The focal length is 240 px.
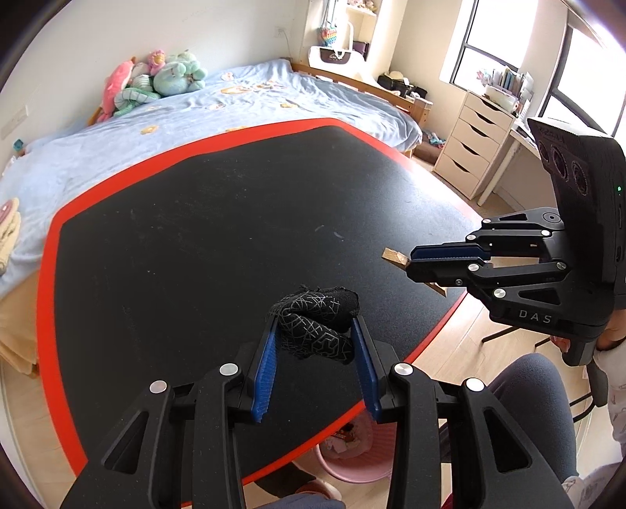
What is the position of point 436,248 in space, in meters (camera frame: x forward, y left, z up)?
(0.163, -0.089, 0.012)

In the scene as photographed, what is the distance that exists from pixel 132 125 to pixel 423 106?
1176mm

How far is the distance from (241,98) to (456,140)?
129.0cm

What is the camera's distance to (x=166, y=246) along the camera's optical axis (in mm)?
247

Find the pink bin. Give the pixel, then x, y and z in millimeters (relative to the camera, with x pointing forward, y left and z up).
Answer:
[354,462], at (431, -92, -473)

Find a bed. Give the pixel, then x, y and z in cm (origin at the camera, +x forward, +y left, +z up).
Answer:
(235, 102), at (75.5, 31.8, 64.5)

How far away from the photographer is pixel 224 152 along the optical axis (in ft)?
1.249

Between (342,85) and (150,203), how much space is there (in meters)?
1.112

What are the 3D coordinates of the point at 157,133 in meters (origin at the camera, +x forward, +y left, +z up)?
(0.556, 0.504, 0.420)

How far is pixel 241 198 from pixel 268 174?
7.2cm

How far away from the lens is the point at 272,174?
35.4cm

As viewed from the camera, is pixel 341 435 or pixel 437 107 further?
pixel 437 107

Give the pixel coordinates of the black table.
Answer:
(196,219)

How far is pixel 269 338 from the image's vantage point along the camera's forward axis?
0.101m

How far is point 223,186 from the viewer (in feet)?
1.055

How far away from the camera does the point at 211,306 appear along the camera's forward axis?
0.708 feet

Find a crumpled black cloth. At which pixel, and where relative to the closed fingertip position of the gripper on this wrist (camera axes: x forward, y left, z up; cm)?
[317, 317], offset (-1.1, -0.1, 0.8)

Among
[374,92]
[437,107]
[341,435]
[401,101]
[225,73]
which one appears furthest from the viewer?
[437,107]

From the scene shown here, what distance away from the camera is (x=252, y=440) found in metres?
0.151

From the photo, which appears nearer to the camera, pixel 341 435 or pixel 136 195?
pixel 136 195

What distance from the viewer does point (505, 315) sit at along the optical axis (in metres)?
0.101
